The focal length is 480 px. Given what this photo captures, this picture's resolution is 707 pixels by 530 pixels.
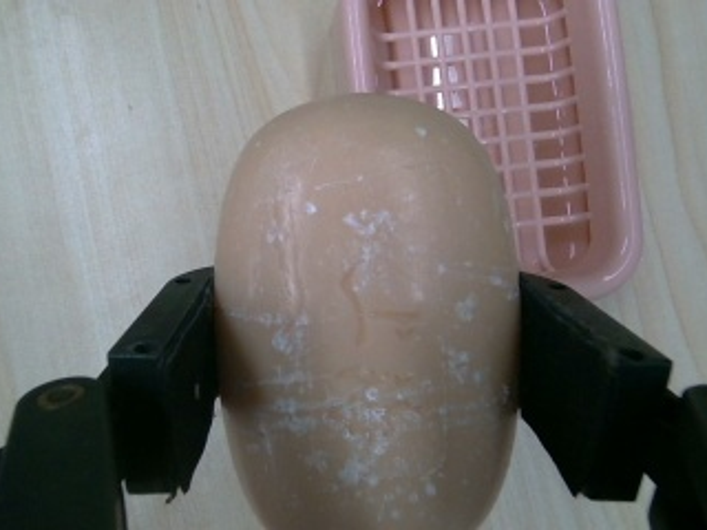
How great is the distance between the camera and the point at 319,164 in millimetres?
75

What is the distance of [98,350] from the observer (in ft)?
0.561

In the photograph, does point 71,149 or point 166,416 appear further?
point 71,149

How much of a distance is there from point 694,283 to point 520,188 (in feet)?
0.271

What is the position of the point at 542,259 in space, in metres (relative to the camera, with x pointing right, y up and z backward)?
(0.063, 0.002, -0.166)

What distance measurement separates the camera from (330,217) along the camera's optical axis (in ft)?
0.240

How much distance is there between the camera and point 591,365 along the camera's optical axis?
0.071 metres

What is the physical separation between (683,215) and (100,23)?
0.762 feet

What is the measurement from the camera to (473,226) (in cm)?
7.8

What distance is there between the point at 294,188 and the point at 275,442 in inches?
1.59

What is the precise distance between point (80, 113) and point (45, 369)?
3.79 inches

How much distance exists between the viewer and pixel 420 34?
0.560 ft

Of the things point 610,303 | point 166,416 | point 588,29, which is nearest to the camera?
point 166,416

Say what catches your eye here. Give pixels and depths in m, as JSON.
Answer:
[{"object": "pink slotted soap dish", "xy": [498, 122], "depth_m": 0.173}]

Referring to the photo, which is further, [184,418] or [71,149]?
[71,149]

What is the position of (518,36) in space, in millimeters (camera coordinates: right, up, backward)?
(57, 80, -173)

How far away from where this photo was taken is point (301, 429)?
2.92 inches

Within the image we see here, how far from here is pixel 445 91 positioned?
0.172m
